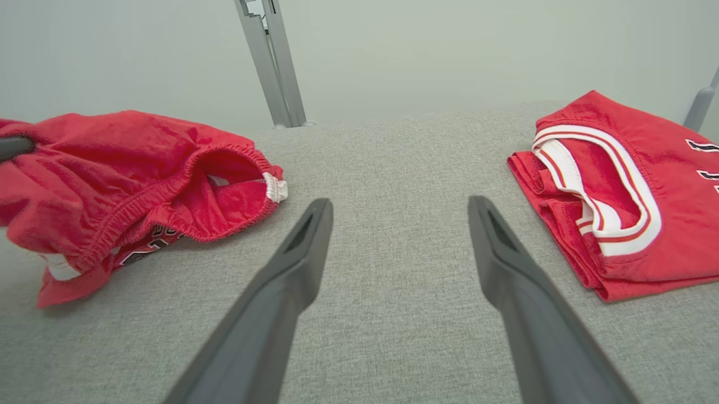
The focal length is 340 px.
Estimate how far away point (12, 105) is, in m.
0.705
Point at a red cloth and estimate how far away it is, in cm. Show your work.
Location: (136, 179)
Edges: (110, 114), (121, 266)
Apparent span = √((121 - 110)² + (266 - 114)²) = 152 px
Actual span ≈ 11.6 cm
Distance = focal length × actual span / apparent span = 340 × 11.6 / 152 = 25.9 cm
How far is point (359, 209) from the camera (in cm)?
29.7
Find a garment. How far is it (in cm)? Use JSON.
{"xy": [663, 213], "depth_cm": 24.3}
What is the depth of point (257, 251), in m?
0.266
